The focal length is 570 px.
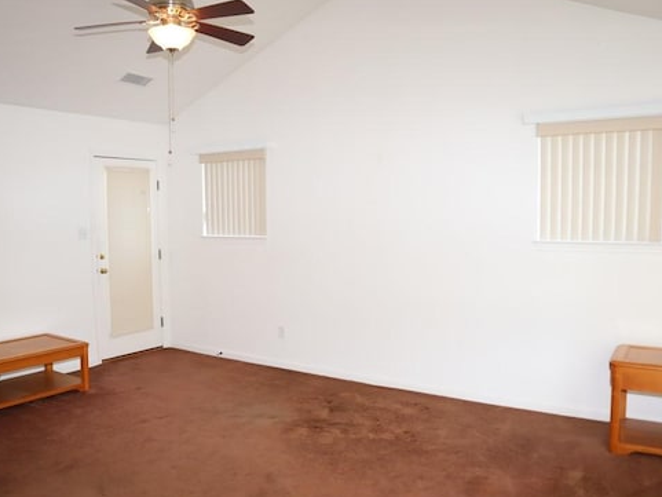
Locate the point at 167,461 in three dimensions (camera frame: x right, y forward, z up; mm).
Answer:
(-1025, 3494, -1335)

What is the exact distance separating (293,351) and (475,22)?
3260mm

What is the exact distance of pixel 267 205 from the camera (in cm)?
561

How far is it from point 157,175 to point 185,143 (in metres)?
0.46

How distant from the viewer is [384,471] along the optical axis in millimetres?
3416

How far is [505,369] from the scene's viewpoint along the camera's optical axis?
4513 mm

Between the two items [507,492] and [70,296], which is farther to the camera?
[70,296]

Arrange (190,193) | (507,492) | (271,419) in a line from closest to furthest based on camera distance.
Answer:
(507,492) → (271,419) → (190,193)

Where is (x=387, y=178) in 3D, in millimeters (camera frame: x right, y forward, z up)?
(473, 4932, 596)

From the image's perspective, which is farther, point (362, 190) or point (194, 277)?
point (194, 277)

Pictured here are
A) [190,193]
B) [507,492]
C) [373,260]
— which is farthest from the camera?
[190,193]

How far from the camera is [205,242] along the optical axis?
6079mm

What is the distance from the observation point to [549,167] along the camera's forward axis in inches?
169

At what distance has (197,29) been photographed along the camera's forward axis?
3221 mm

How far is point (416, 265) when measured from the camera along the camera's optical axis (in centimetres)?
483

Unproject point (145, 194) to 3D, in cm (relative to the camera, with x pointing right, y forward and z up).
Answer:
(-200, 605, 58)

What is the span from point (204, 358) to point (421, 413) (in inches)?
100

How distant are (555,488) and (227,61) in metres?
4.45

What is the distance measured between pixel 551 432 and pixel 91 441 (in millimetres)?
3137

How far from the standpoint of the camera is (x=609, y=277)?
163 inches

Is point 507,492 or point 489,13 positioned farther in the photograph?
point 489,13

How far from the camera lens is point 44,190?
508 cm

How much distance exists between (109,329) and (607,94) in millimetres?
4843
